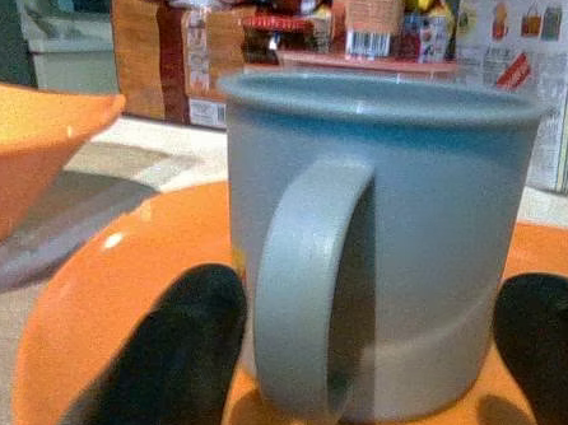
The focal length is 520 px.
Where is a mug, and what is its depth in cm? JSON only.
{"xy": [377, 185], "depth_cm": 9.8}
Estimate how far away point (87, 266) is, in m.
0.183
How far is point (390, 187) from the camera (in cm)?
9.9
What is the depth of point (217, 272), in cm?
9.7
